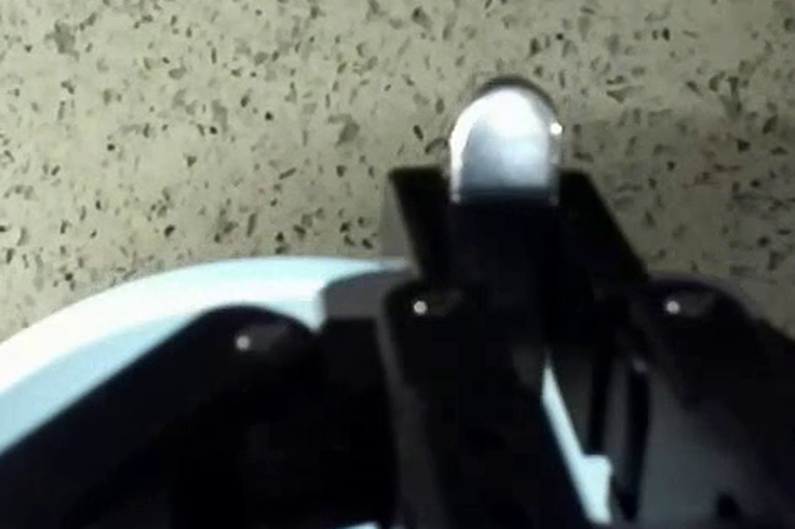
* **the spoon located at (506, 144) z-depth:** 0.157 m
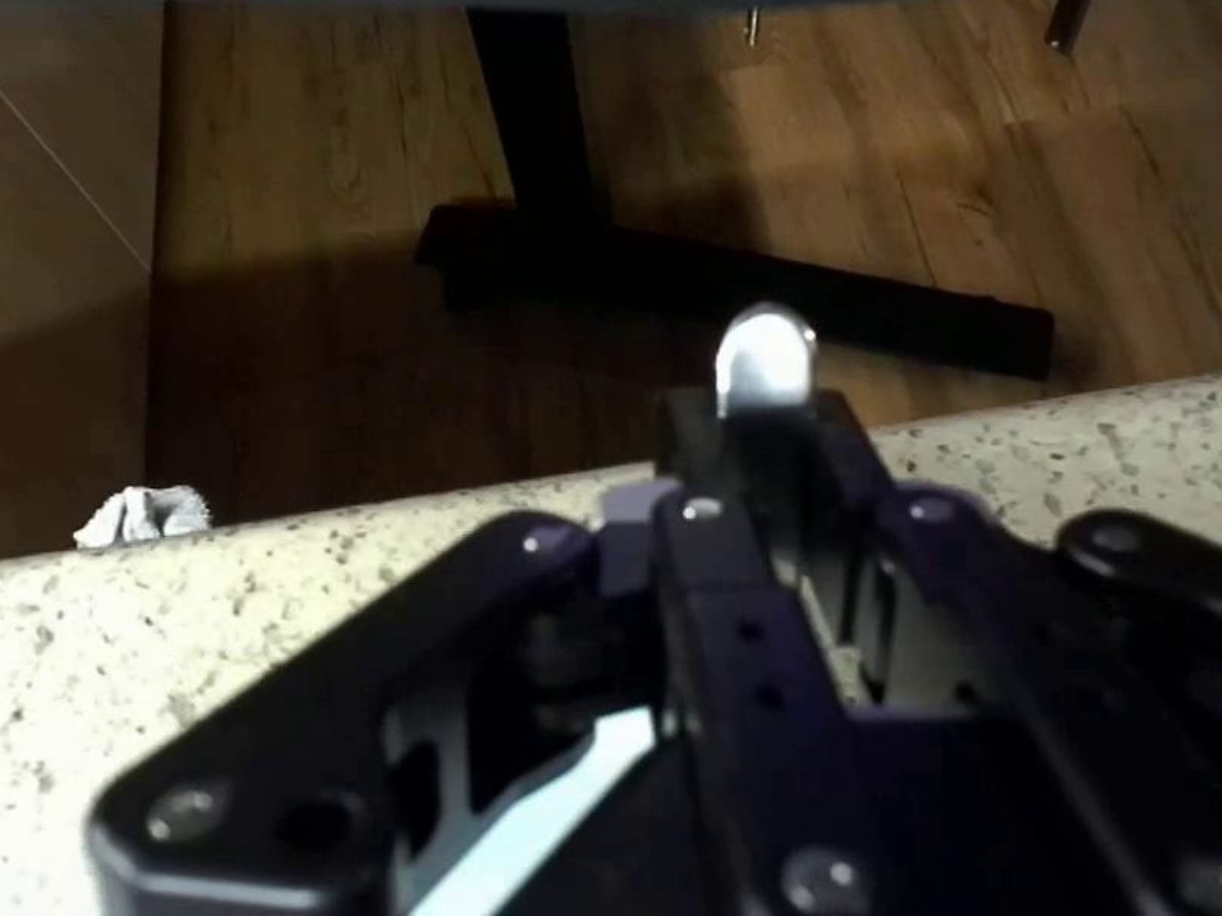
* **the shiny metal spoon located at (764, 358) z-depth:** 0.157 m
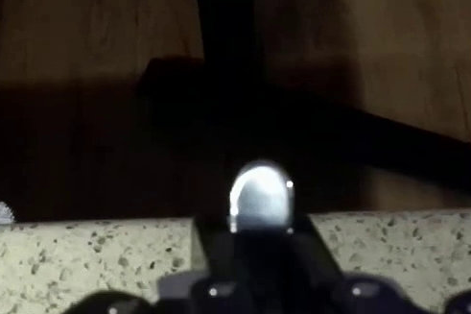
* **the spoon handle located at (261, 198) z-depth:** 0.159 m
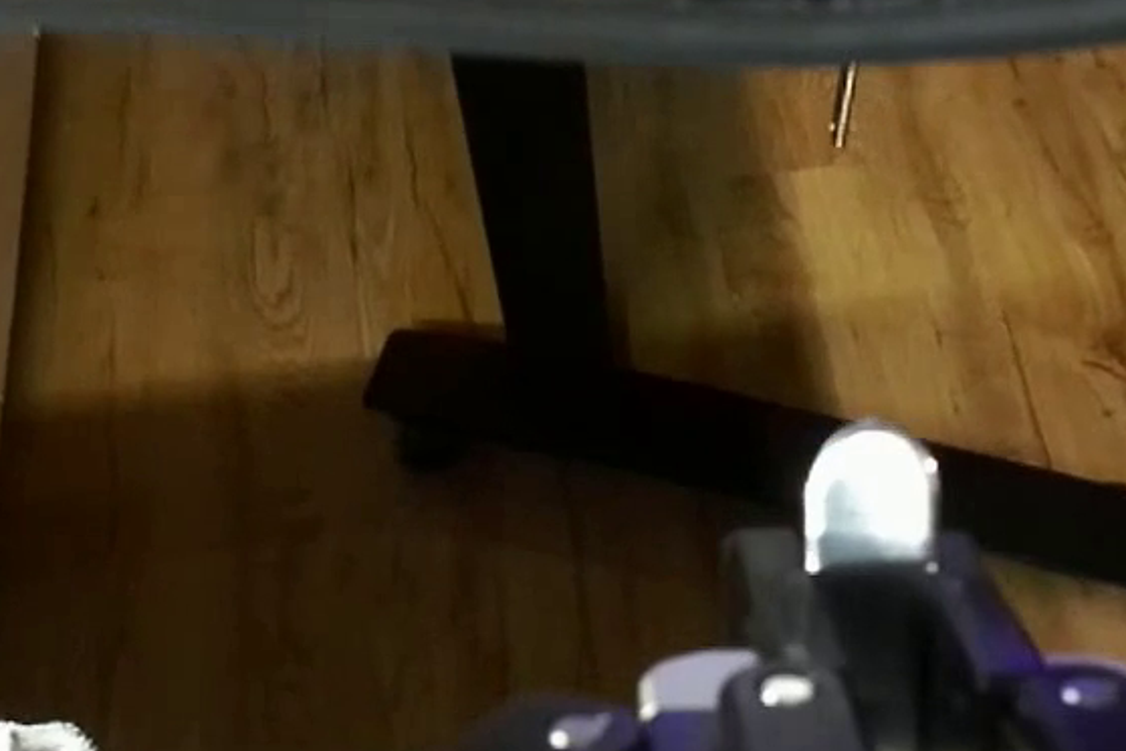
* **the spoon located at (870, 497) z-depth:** 0.163 m
